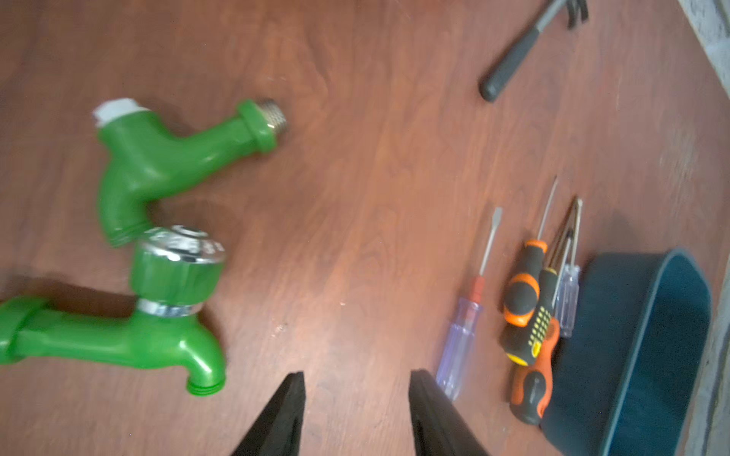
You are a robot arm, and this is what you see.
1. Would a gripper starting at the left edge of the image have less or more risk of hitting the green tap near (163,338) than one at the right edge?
more
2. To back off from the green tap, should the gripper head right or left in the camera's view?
right
